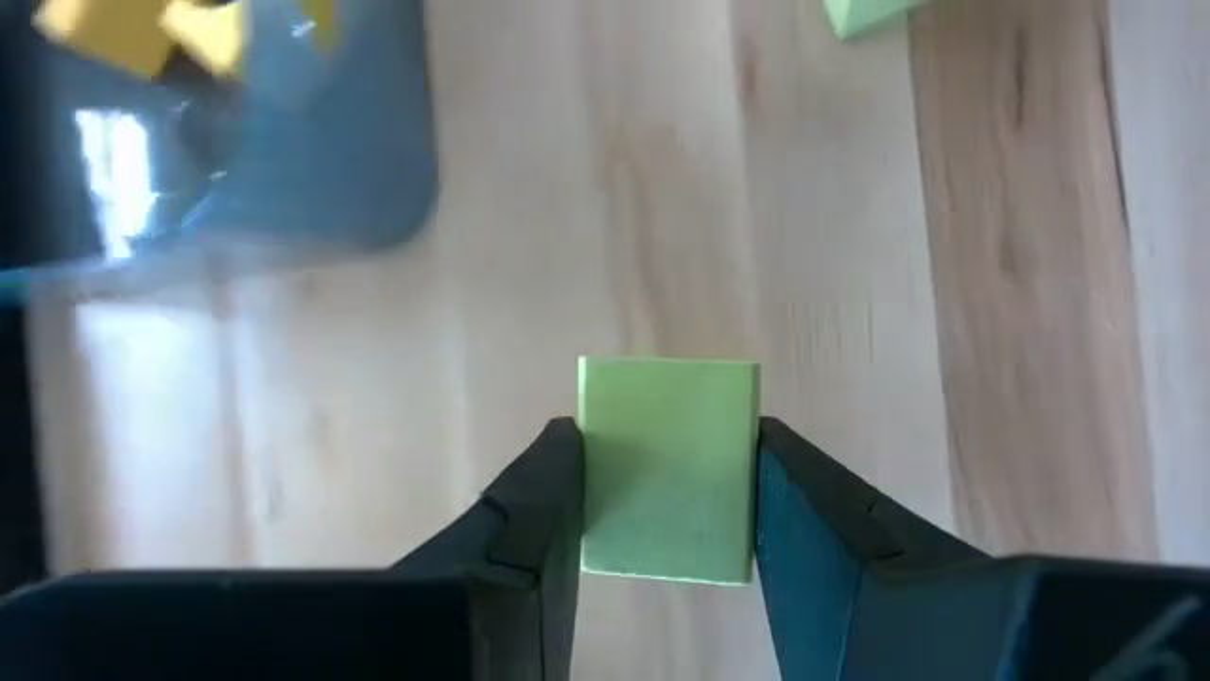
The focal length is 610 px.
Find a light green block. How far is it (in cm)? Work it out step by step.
Location: (666, 407)
Endpoints: (661, 577), (669, 360)
Span in the image = √((669 - 661)² + (577 - 360)²) = 217 px
Physical span ≈ 3.5 cm
Depth = focal length × physical span / span in the image = 610 × 3.5 / 217 = 9.8 cm
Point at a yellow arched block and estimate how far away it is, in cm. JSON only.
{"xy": [133, 48], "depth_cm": 20.2}
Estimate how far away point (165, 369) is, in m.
0.222
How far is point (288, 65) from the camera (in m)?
0.122
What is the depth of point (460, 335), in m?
0.191
